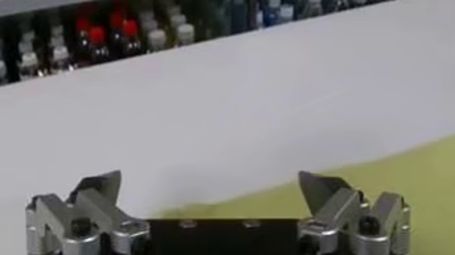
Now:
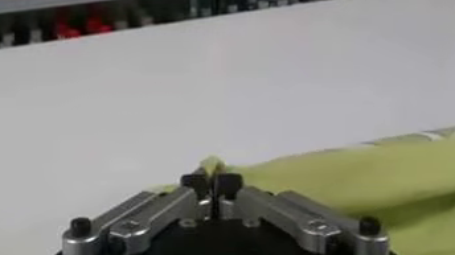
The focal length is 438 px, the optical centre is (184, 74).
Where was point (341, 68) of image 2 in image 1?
[431, 105]
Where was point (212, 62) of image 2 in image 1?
[265, 100]
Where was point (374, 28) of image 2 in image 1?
out of view
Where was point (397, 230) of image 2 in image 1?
out of view
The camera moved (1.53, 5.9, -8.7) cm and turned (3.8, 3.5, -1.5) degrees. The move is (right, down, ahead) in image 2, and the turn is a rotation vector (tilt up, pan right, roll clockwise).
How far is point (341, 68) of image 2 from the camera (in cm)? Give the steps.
Match in image 1: (431, 105)
Lens distortion: small
Corrected for the turn = (431, 105) rotated by (-3.8, -3.5, 1.5) degrees = (397, 139)
Shift in y = 139 - 68 = 71 px
Pixels from centre = 139 - 74 = 65 px
Depth = (focal length * move down - pixels from centre * move ahead) / shift = (438 * 5.9 - 65 * (-8.7)) / 71 = (2584.2 - (-565.5)) / 71 = 3149.7 / 71 = 44.4 cm
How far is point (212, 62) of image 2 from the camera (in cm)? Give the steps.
Match in image 1: (265, 100)
Lens distortion: small
Corrected for the turn = (265, 100) rotated by (-3.8, -3.5, 1.5) degrees = (237, 131)
Shift in y = 131 - 62 = 69 px
Pixels from centre = 131 - 74 = 57 px
Depth = (focal length * move down - pixels from centre * move ahead) / shift = (438 * 5.9 - 57 * (-8.7)) / 69 = (2584.2 - (-495.9)) / 69 = 3080.1 / 69 = 44.6 cm
